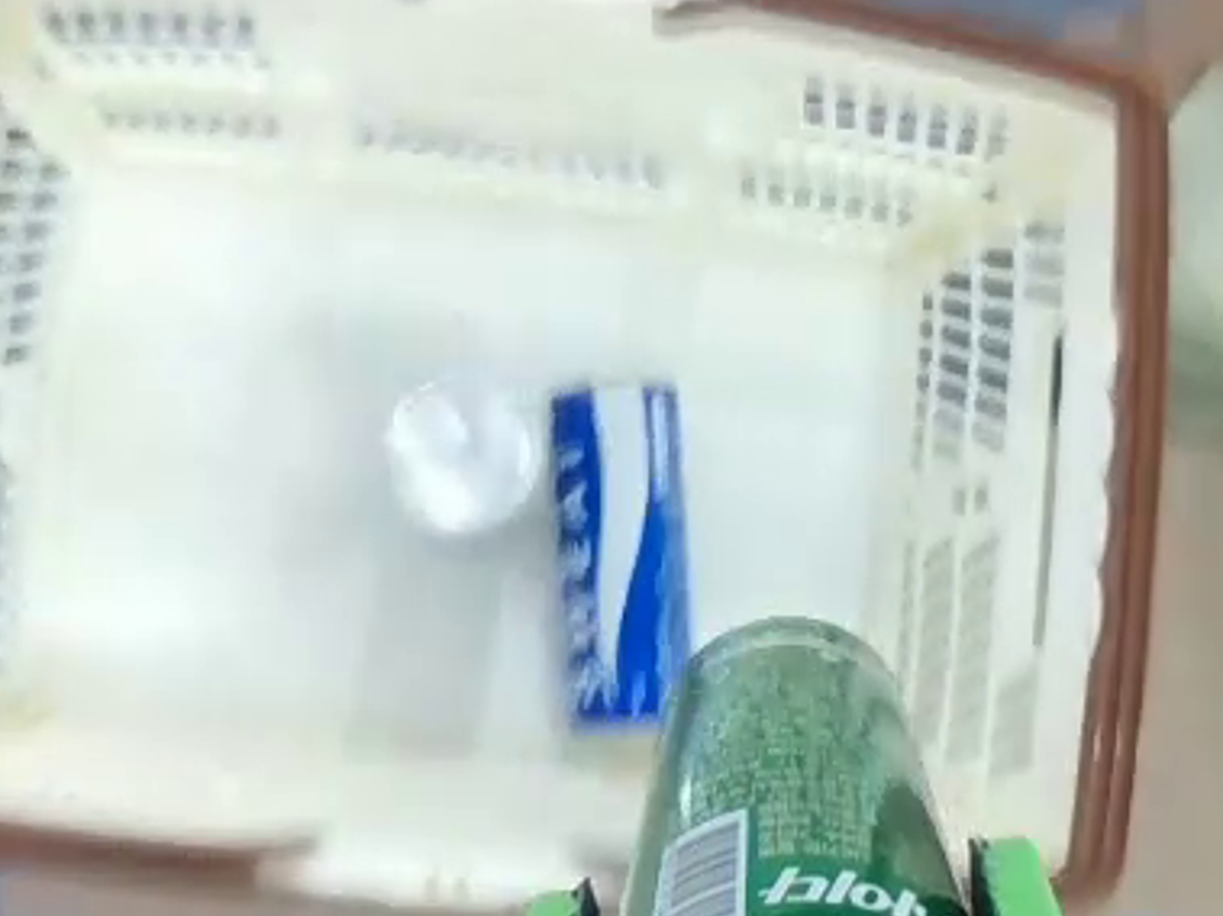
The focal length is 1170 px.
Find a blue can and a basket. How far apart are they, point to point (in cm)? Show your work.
Blue can: at (614, 446), depth ≈ 45.6 cm
Basket: at (192, 182), depth ≈ 42.6 cm
Offset across the image ≈ 20.8 cm
Depth offset = 45.6 - 42.6 = 3.0 cm
Distance = √(offset across the image² + depth offset²) = √(20.8² + 3.0²) = 21.0 cm
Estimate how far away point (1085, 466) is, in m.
0.339
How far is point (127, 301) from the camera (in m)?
0.427
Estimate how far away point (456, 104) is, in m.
0.370
